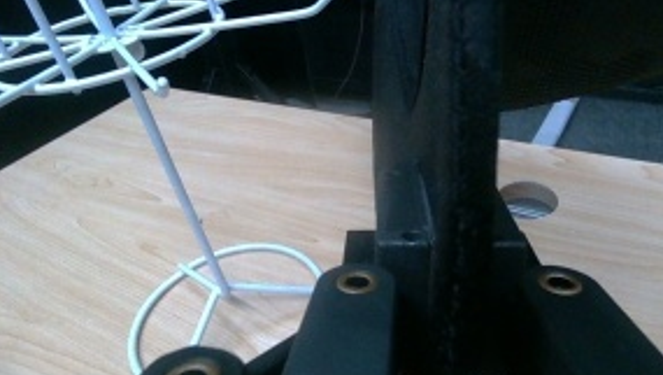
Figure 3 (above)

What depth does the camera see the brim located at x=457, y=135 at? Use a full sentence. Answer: Looking through the camera, the brim located at x=457, y=135 is about 5.7 centimetres away.
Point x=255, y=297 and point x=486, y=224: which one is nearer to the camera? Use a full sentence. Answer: Looking at point x=255, y=297 and point x=486, y=224, the camera sits closer to point x=486, y=224.
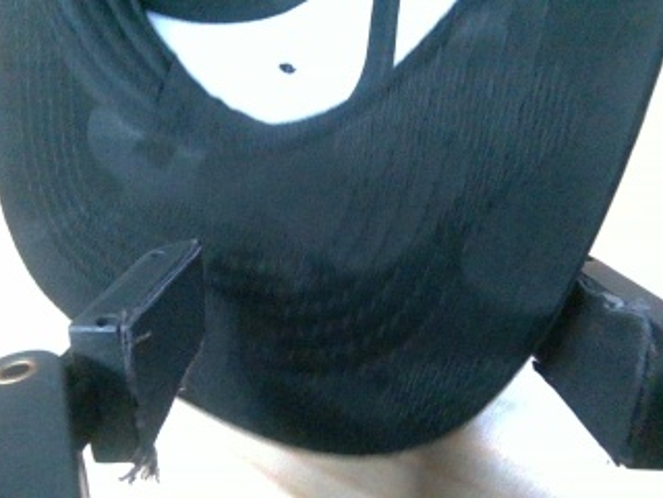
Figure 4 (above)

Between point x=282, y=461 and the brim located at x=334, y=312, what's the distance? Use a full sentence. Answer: Measured point to point, point x=282, y=461 and the brim located at x=334, y=312 are 6.5 centimetres apart.
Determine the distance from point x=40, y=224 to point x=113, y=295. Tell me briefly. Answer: Point x=40, y=224 and point x=113, y=295 sit about 11.0 centimetres from each other.
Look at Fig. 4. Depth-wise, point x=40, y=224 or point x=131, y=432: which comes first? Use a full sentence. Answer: Between point x=131, y=432 and point x=40, y=224, the nearer to the camera turns out to be point x=131, y=432.
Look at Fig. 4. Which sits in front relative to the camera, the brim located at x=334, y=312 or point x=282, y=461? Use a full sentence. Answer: In the comparison between the brim located at x=334, y=312 and point x=282, y=461, the closer to the camera is the brim located at x=334, y=312.
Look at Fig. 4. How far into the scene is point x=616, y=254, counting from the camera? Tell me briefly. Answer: The distance between the lens and point x=616, y=254 is 15.4 centimetres.
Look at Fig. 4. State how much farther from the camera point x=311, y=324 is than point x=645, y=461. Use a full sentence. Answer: Along the viewing axis, point x=311, y=324 lies beyond point x=645, y=461 by 3.7 centimetres.
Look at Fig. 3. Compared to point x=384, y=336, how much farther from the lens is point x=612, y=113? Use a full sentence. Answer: Seen from the camera, point x=612, y=113 lies further off than point x=384, y=336 by about 159.2 centimetres.
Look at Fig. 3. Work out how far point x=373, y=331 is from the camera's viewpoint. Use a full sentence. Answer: Seen from the camera, point x=373, y=331 lies at a depth of 6.4 centimetres.
